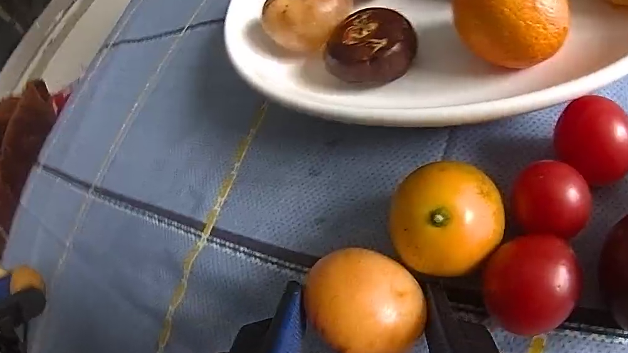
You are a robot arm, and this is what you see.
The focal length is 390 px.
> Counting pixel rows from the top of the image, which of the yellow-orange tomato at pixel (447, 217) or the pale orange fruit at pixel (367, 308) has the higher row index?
the pale orange fruit
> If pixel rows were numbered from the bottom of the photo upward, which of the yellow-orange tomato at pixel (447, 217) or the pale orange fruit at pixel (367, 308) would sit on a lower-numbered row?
the pale orange fruit
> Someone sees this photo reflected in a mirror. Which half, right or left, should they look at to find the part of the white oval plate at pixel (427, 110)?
left
